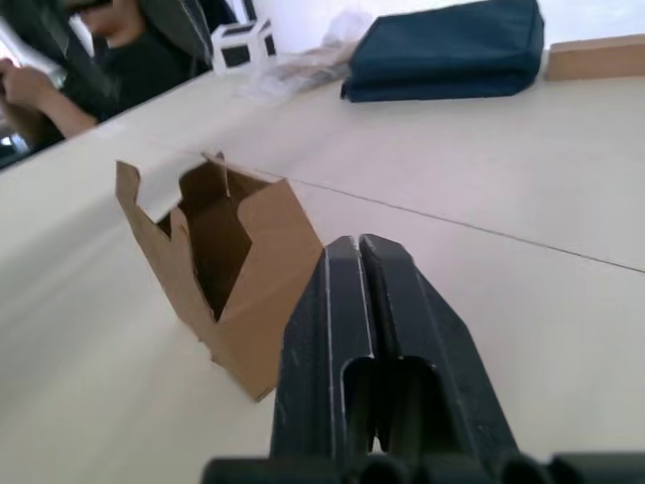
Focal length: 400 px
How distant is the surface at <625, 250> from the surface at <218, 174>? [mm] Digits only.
245

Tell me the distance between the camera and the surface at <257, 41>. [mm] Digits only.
713

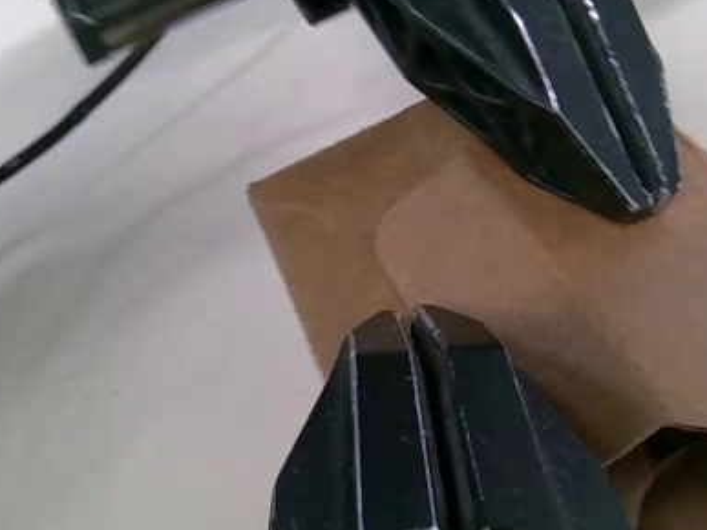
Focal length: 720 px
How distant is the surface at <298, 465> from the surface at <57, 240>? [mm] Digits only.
197

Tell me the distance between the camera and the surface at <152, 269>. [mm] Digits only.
216

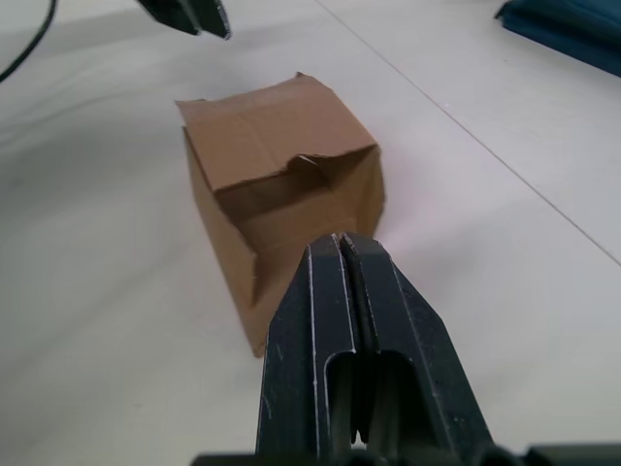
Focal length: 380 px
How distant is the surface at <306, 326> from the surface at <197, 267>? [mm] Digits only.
201

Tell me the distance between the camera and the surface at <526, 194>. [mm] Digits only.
292

